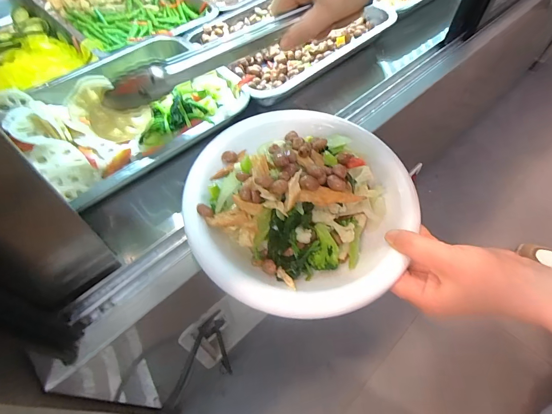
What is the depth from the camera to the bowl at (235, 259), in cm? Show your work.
Edge pixels: (182, 214), (420, 214)
Physical span parallel to the image plane ≈ 21.7 cm
Apparent span = 420 − 182 = 238 px
Focal length ≈ 330 px
Depth = focal length × physical span ÷ apparent span = 330 × 21.7 ÷ 238 = 30.1 cm
